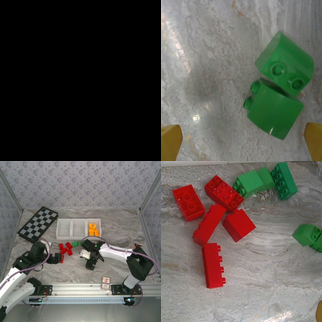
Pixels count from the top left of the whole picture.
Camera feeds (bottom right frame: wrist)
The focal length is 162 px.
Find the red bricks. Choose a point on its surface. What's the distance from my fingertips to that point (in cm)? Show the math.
Where the fingertips would meet: at (234, 310), depth ≈ 9.3 cm
Red bricks: at (208, 224), depth ≈ 23.8 cm
Forward = object depth - fingertip depth = 23.8 - 9.3 = 14.5 cm
Right of the fingertips ≈ -3.7 cm
Down from the fingertips ≈ -7.3 cm
Straight-line distance = sqrt(forward^2 + right^2 + down^2) = sqrt(14.5^2 + (-3.7)^2 + (-7.3)^2) = 16.7 cm
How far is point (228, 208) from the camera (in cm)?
27.1
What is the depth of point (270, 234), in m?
0.301
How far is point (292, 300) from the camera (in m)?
0.286
